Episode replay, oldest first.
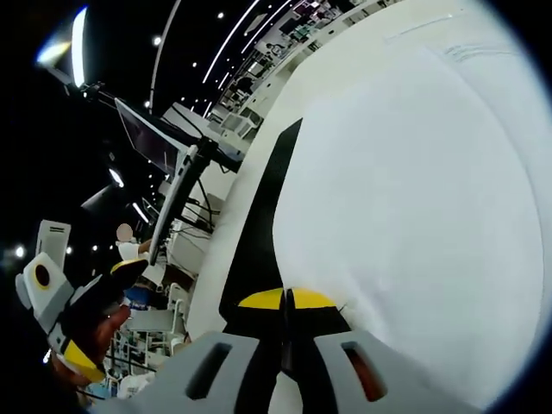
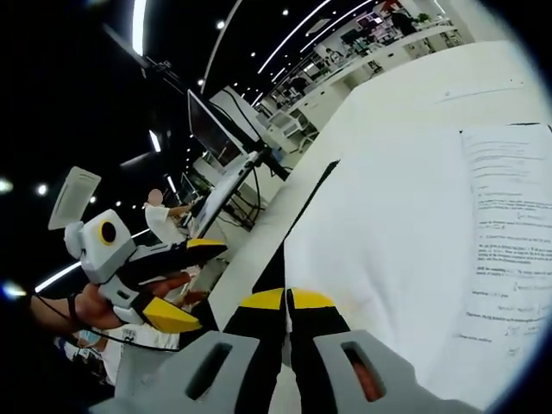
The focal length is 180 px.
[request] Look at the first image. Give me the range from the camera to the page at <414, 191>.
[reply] The scene depth at the page at <414, 191> is 8cm.
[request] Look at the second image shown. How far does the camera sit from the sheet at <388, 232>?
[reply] Measured from the camera, the sheet at <388, 232> is 17cm away.
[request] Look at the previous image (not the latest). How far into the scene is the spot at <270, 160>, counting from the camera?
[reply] The spot at <270, 160> lies at roughly 30cm from the camera.
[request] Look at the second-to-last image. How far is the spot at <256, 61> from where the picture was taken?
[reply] The spot at <256, 61> lies at roughly 402cm from the camera.
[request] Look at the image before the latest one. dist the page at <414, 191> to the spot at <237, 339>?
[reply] Measured point to point, the page at <414, 191> and the spot at <237, 339> are 11cm apart.
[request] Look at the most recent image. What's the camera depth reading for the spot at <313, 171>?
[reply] The image puts the spot at <313, 171> at a depth of 45cm.
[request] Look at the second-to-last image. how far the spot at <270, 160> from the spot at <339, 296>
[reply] The distance from the spot at <270, 160> to the spot at <339, 296> is 25cm.
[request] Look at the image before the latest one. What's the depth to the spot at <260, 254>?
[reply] The distance from the camera to the spot at <260, 254> is 19cm.
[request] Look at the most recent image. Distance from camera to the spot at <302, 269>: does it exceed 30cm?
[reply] No.
